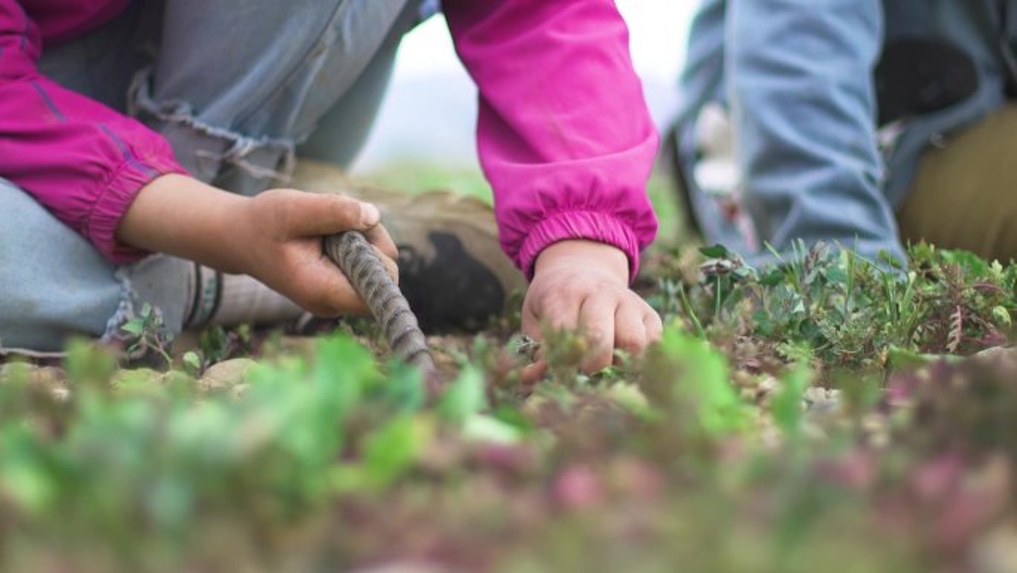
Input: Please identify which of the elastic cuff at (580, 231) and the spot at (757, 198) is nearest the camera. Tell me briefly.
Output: the elastic cuff at (580, 231)
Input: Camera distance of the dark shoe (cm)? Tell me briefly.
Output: About 130.2 cm.
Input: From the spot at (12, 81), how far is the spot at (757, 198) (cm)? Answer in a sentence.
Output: My estimate is 59.0 cm.
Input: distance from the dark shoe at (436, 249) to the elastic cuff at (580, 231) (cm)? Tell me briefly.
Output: Roughly 23.5 cm in a straight line.
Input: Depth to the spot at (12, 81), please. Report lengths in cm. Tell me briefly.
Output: Roughly 111.1 cm.
